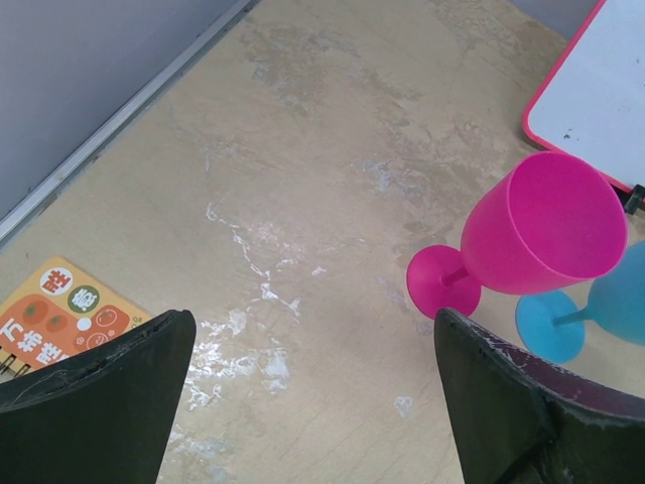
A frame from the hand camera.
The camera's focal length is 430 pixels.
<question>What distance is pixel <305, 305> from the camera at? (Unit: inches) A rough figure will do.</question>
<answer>Roughly 15 inches</answer>
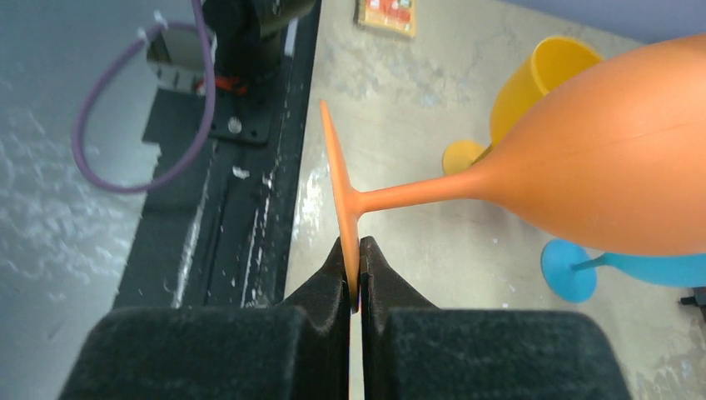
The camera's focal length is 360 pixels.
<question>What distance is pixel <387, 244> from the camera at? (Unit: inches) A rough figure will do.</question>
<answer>Roughly 15 inches</answer>
